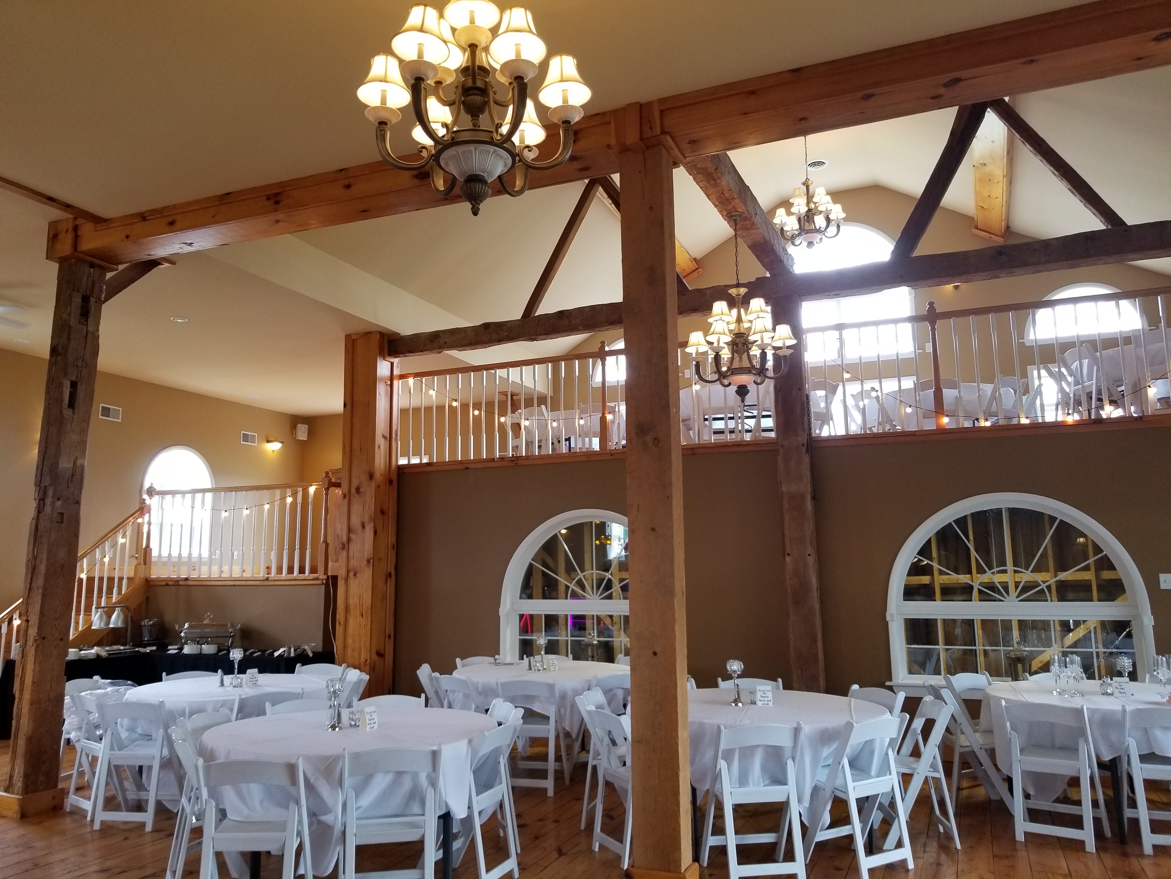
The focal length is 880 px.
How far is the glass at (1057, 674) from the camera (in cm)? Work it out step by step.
Edge pixels: (1056, 653), (1059, 695)
Real size: about 26.9 cm
Size in pixels = sqrt((1059 - 1056)^2 + (695 - 653)^2) = 42 px
Distance from the camera = focal length * real size / size in pixels = 880 * 26.9 / 42 = 563.6 cm
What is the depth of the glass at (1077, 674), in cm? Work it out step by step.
Edge pixels: (1075, 654), (1077, 695)
Real size: about 26.8 cm
Size in pixels = sqrt((1077 - 1075)^2 + (695 - 654)^2) = 41 px
Distance from the camera = focal length * real size / size in pixels = 880 * 26.8 / 41 = 575.2 cm
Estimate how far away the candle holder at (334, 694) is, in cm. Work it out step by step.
Edge pixels: (335, 677), (335, 731)
Real size: about 28.2 cm
Size in pixels = 731 - 677 = 54 px
Distance from the camera = focal length * real size / size in pixels = 880 * 28.2 / 54 = 459.6 cm
